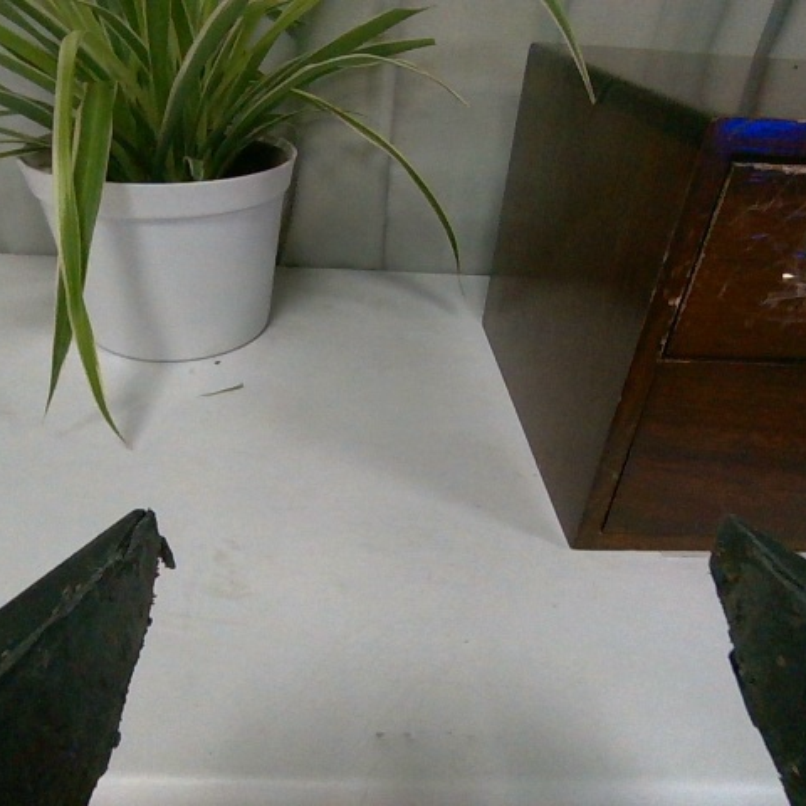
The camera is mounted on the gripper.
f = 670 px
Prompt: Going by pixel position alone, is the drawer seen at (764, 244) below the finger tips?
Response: no

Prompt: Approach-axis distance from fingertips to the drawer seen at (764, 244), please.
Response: 16.9 cm

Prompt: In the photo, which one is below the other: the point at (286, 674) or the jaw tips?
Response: the point at (286, 674)

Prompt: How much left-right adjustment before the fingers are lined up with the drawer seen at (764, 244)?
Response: 14.0 cm to the right

